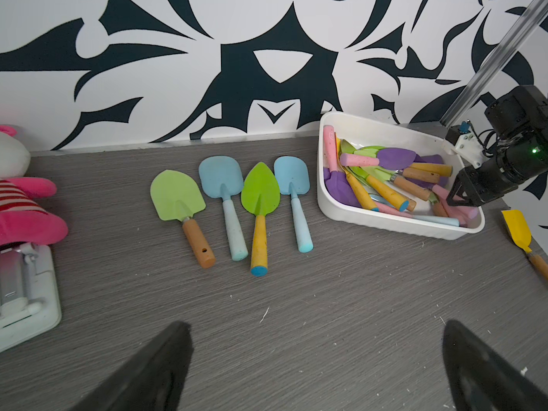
### Of the gripper's right or left sides in the wrist camera view, which one has the pale blue shovel @ <222, 178>?
left

### If one arm comes in from the left edge of the photo and another from the right, which arm is nearer to the white stand @ <17, 288>, right or left?
left

